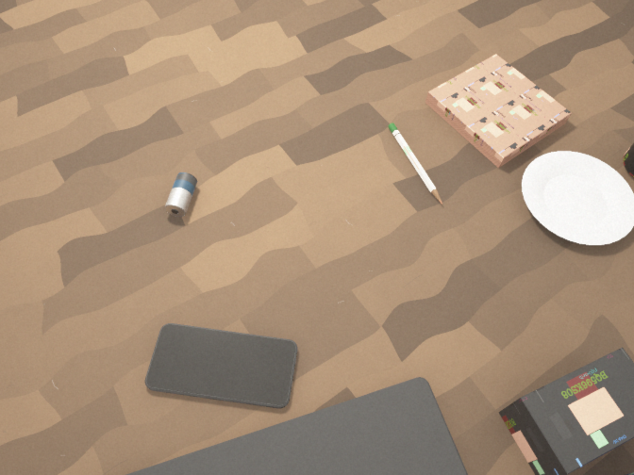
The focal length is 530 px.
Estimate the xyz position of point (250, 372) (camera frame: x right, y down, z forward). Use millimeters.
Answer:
(-69, 141, 548)

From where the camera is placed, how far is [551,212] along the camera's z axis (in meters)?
0.665

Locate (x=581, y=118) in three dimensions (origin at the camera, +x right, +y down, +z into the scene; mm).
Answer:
(385, -174, 757)

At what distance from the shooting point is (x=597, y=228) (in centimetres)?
65.1

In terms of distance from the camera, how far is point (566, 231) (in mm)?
643

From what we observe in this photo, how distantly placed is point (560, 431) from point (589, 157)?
0.393m

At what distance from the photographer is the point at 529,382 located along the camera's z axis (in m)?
0.558

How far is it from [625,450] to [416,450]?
0.216 meters

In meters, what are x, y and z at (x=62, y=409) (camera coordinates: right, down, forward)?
(-0.255, 0.173, 0.533)

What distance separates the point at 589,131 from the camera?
2.442 feet

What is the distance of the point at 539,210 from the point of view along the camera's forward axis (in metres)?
0.657

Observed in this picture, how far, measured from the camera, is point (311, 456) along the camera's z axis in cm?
50.5

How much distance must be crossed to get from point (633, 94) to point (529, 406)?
1.829 ft

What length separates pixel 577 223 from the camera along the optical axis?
0.658 metres

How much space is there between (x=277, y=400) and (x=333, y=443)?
0.070 m

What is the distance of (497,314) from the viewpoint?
59.7 centimetres

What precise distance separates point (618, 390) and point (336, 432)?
272mm
